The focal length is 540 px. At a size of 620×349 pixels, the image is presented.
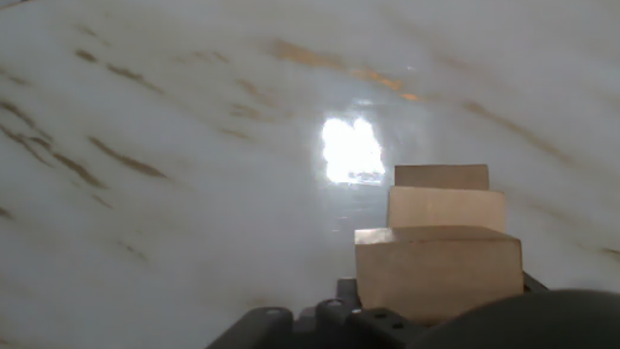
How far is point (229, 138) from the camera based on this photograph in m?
0.41

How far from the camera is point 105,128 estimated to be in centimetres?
42.9

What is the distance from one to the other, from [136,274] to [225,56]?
178mm

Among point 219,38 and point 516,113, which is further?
point 219,38

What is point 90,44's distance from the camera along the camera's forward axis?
43.8 centimetres

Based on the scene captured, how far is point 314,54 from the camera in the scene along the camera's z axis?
412mm

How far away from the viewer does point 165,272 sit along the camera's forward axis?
409 mm

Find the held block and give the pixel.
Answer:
[436,274]

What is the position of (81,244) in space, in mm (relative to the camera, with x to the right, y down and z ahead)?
(-172, 53, 421)

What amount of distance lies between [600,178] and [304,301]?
0.23 metres

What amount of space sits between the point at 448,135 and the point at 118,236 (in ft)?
0.85

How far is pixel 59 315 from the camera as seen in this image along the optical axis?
0.42 m

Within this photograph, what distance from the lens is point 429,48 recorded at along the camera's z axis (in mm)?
400

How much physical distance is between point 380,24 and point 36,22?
0.910 ft

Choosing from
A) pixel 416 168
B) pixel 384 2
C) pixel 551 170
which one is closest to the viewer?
pixel 416 168

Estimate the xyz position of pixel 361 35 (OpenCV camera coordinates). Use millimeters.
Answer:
(40, -107, 408)

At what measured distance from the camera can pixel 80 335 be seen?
0.41 metres

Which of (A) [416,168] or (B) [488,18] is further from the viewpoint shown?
(B) [488,18]
